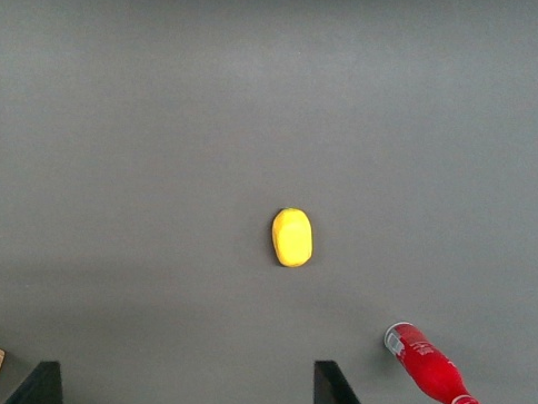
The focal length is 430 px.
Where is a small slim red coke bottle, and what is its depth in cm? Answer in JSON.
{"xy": [435, 374], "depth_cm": 50.8}
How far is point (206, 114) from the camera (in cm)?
56.8
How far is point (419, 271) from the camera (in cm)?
61.4
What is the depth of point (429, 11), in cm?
54.6
